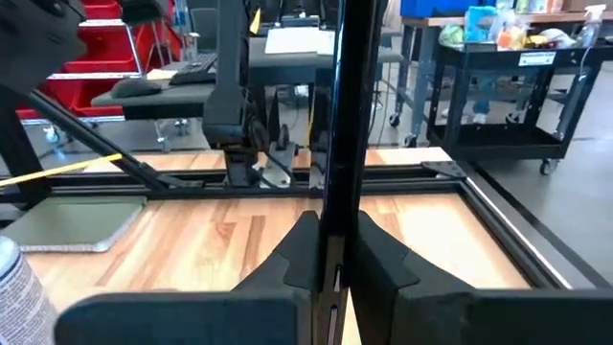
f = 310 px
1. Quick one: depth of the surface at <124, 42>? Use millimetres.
2342 millimetres
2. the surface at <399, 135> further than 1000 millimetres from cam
yep
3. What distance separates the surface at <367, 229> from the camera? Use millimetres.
88 millimetres
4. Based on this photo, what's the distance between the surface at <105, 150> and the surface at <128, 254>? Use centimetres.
18.6 centimetres
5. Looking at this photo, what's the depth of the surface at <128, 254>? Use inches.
16.3 inches
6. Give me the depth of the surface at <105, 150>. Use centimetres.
49.6 centimetres
